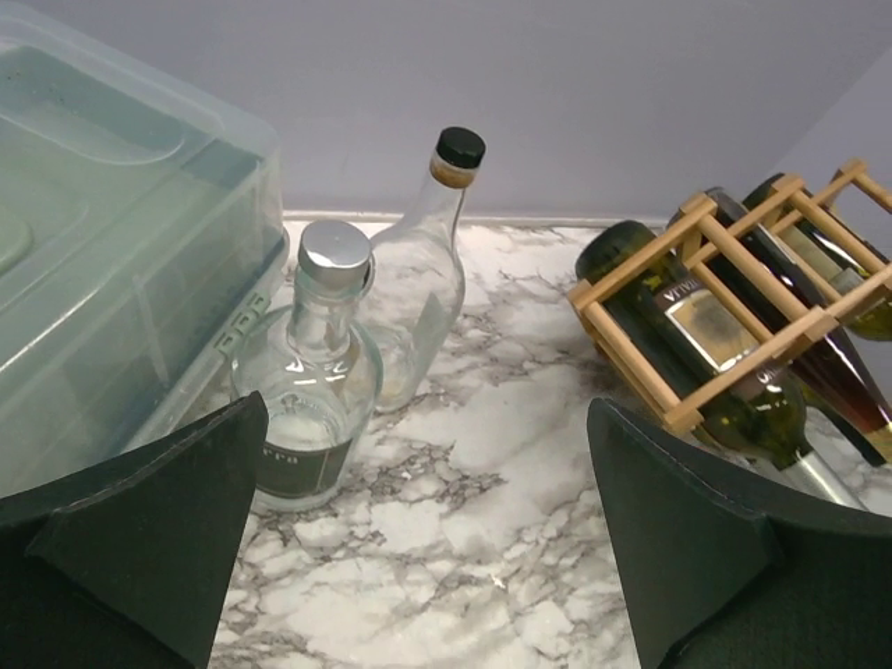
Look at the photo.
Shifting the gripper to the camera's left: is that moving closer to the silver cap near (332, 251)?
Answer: Yes
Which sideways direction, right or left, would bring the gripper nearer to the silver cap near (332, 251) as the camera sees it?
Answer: Left
